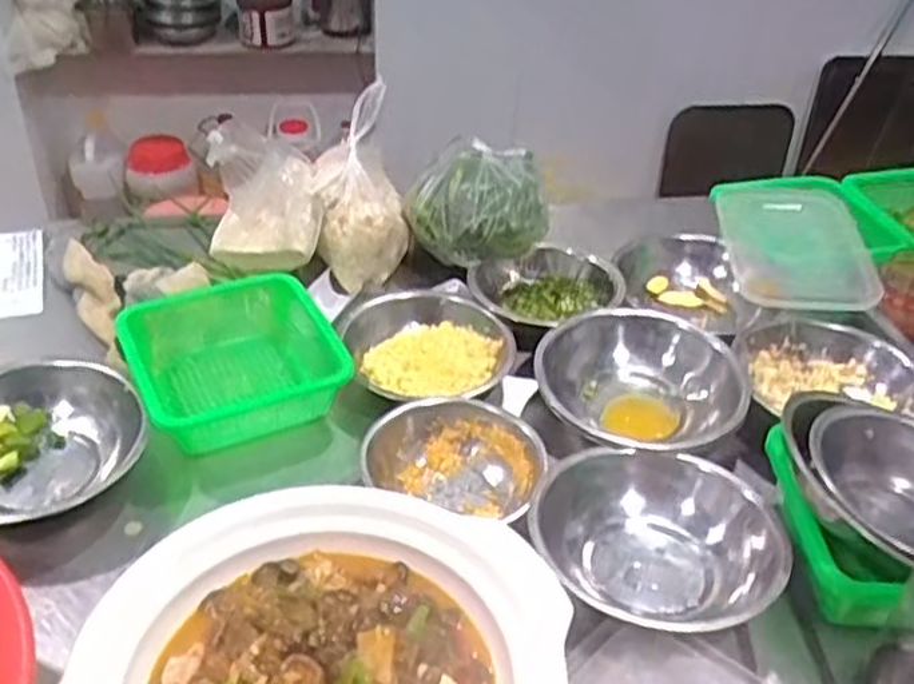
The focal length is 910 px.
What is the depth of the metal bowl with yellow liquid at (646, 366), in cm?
81.9
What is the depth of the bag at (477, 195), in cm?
96.1
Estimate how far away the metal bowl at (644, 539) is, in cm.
66.9
